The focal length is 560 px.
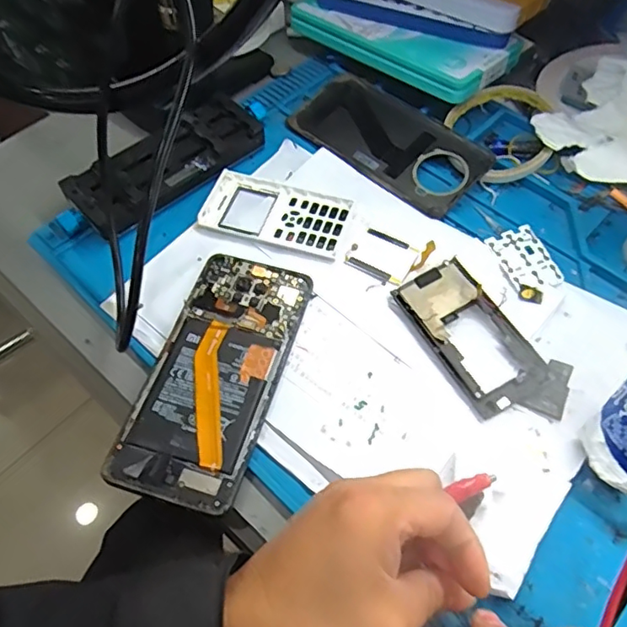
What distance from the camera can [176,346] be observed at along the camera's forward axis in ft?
1.135

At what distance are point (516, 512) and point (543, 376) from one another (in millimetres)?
84

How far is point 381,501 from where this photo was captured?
0.237m

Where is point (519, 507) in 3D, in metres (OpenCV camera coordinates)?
(0.111, 0.104, 0.300)

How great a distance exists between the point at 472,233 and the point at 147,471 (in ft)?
0.873

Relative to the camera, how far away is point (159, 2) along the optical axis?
0.412m

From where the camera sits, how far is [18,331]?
1.217m

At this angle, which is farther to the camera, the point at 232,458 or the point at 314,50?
the point at 314,50

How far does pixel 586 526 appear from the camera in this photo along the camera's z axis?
0.299m

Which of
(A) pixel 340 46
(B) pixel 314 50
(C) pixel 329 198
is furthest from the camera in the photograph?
(B) pixel 314 50

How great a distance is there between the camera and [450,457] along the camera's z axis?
0.314m

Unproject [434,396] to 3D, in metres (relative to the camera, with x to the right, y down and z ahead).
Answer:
(0.072, 0.050, 0.333)

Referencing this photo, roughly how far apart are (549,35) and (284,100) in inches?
9.57

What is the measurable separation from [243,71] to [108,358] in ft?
0.935

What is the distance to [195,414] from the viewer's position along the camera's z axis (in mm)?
322

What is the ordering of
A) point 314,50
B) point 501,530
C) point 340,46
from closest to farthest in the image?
1. point 501,530
2. point 340,46
3. point 314,50

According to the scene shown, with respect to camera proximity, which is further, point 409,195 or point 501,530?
point 409,195

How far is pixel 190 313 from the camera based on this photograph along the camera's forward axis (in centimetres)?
36.0

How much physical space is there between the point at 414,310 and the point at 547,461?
0.117 m

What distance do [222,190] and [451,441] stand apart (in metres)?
0.246

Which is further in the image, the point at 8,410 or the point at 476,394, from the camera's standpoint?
the point at 8,410

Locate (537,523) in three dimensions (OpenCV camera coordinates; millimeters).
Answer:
(118, 110, 293)

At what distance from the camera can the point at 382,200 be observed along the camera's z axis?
0.414 m
